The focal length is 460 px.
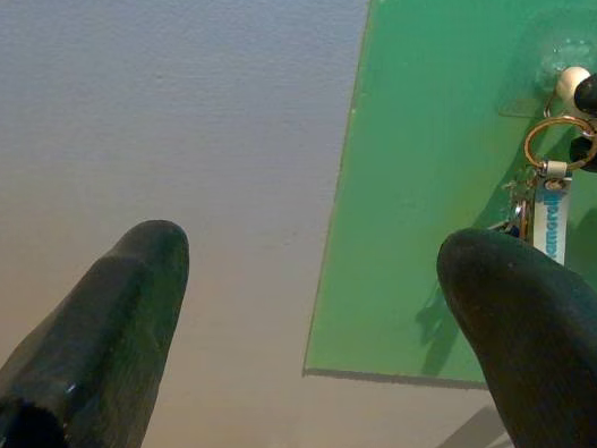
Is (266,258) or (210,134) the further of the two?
(266,258)

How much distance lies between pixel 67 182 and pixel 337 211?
176 mm

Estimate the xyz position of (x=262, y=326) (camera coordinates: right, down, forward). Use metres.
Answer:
(-0.032, 0.089, 0.408)

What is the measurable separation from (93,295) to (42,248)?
1.045 feet

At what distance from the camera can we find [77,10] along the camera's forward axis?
21.5 centimetres

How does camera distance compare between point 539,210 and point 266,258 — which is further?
point 266,258

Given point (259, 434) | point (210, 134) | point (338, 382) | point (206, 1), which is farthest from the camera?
point (259, 434)

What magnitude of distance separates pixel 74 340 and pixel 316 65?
203 millimetres

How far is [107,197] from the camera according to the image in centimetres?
30.3

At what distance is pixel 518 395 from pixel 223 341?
0.38 meters

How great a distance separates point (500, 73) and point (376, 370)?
1.015 ft

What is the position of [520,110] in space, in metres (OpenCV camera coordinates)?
(0.117, -0.060, 0.244)

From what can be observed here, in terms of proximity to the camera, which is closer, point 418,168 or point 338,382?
point 418,168

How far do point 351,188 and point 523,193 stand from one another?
0.10 meters

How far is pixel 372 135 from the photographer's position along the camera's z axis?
26.0cm

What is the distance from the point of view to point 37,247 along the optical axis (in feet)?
1.11

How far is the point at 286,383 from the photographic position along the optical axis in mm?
486

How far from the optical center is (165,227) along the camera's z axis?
95 mm

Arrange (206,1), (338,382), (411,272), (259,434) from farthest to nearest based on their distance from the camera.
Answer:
(259,434), (338,382), (411,272), (206,1)

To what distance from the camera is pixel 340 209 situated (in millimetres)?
302

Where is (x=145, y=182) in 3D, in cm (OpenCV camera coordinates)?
(-9.8, -2.7, 29.3)

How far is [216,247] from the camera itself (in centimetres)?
33.8

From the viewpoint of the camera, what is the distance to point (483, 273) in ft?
0.29
